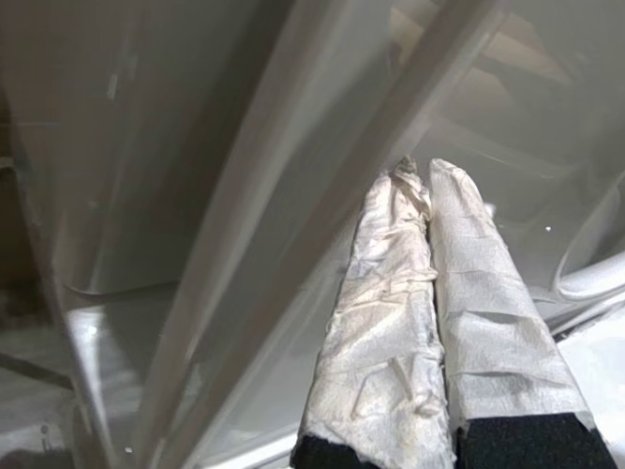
I want to know how far the spot at pixel (619,352) is from the camera. Tell me briefly.
Maybe 47.1 cm.
Distance, the spot at pixel (200,91) to the spot at pixel (619,352)? Tell me briefly.
Around 41.4 cm.
Tell me the distance between the camera and the spot at pixel (369,432). Answer in a sentence.
The spot at pixel (369,432) sits about 7.9 cm away.
Please tell me the depth of the spot at pixel (63,259) as seen from the camera. Tell me briefly.
Close to 28.0 cm.
What distance separates the spot at pixel (205,105) from the camera? Answer in a sentence.
It's about 21.5 cm away.
